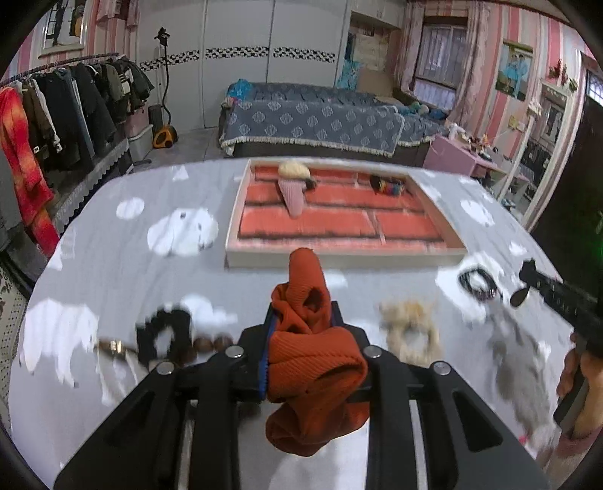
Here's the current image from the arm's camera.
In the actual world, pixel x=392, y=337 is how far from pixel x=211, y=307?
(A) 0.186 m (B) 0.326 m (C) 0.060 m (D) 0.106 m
A
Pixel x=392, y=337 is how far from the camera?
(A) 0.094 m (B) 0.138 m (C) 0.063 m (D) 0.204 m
D
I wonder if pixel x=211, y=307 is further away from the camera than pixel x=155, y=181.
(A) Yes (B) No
B
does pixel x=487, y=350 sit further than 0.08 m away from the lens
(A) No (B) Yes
B
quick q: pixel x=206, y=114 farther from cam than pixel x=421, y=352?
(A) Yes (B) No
A
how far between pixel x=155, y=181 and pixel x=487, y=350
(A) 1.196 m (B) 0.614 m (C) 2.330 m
B
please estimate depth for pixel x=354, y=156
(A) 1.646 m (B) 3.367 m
A
